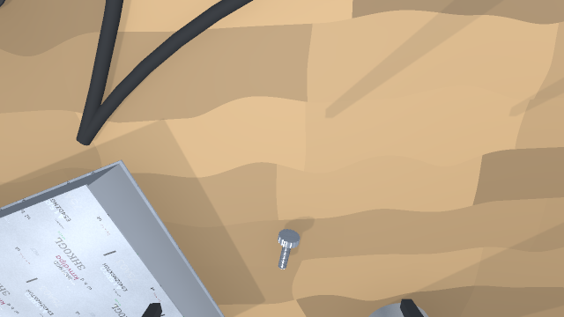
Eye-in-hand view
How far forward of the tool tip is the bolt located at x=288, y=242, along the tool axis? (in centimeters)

6.2 centimeters

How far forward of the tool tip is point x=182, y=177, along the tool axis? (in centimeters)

7.7 centimeters

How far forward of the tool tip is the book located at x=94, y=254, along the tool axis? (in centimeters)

4.4 centimeters

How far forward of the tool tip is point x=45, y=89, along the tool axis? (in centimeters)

7.8 centimeters

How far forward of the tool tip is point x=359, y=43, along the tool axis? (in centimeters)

7.8 centimeters

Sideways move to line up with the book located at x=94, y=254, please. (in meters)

0.103 meters to the left

